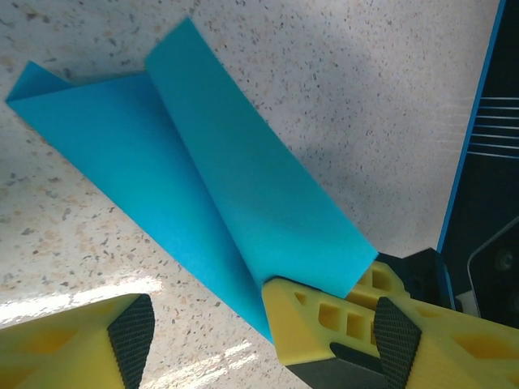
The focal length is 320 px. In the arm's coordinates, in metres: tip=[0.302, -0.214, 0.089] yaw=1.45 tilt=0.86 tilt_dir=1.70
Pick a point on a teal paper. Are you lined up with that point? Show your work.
Teal paper: pixel (175, 182)
Where the gripper would land, going straight down: (136, 236)
Error right in the picture ≈ 0.016 m
Error up in the picture ≈ 0.024 m
Picture right, in the arm's axes = (cos(yaw), sin(yaw)) = (cos(1.45), sin(1.45)) = (0.121, 0.993)
Picture up, in the arm's axes = (-sin(yaw), cos(yaw)) = (-0.993, 0.121)
Move = error right × picture right + error up × picture up = 0.016 × (0.121, 0.993) + 0.024 × (-0.993, 0.121) = (-0.022, 0.019) m
New position = tip + move = (0.302, -0.214) + (-0.022, 0.019) = (0.280, -0.195) m
Distance to move = √((-0.022)² + 0.019²) = 0.029 m
Lined up (within 0.02 m)? 0.029 ≥ 0.02, so no
